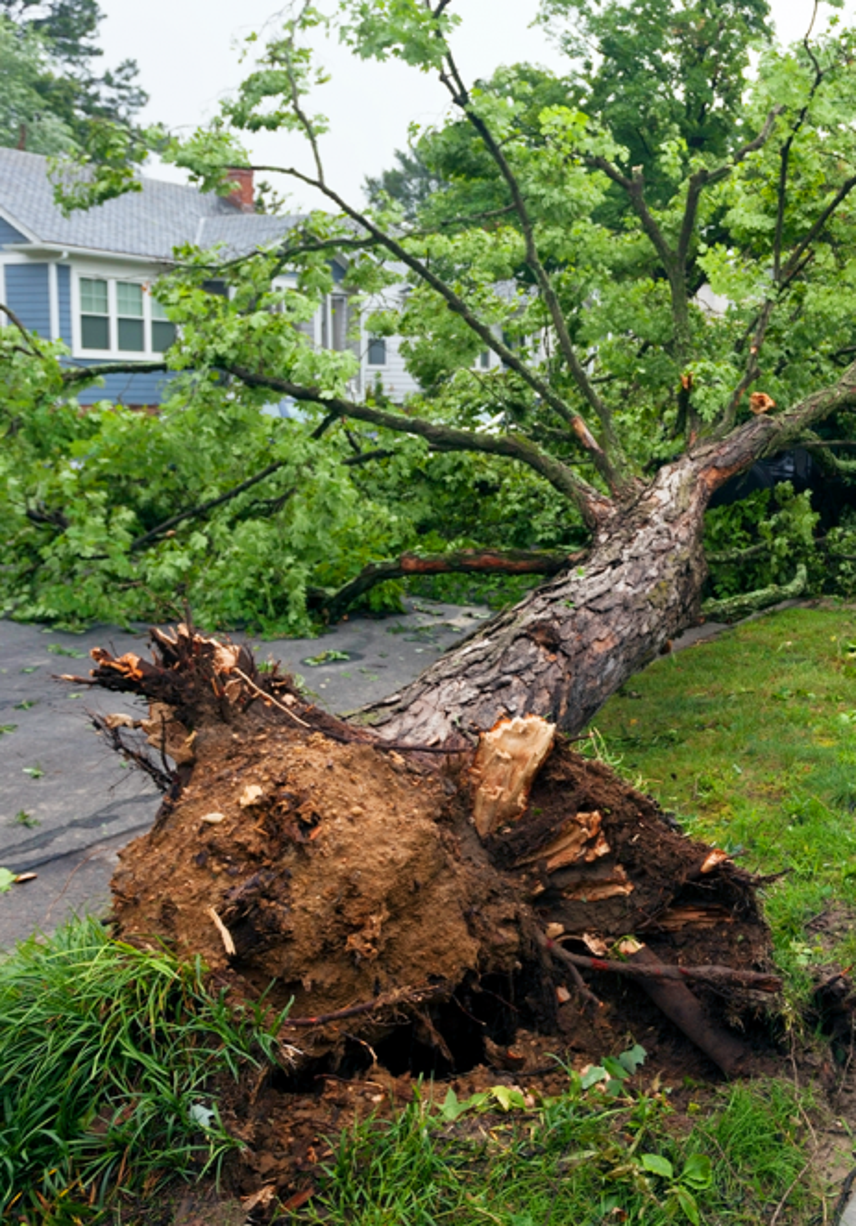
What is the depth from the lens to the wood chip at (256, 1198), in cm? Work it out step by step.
Opposite edges: (242, 1209), (276, 1189)
Physical size parallel to the image plane ≈ 7.8 cm
Apparent size = √((276 − 242)² + (1209 − 1189)²) = 39 px
Focal length ≈ 1140 px
Distance from the camera = focal length × physical size ÷ apparent size = 1140 × 7.8 ÷ 39 = 228.0 cm
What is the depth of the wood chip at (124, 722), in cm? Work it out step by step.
Opposite edges: (104, 719), (139, 722)
Physical size parallel to the image plane ≈ 10.0 cm
Apparent size = √((139 − 104)² + (722 − 719)²) = 35 px
Distance from the camera = focal length × physical size ÷ apparent size = 1140 × 10.0 ÷ 35 = 325.7 cm
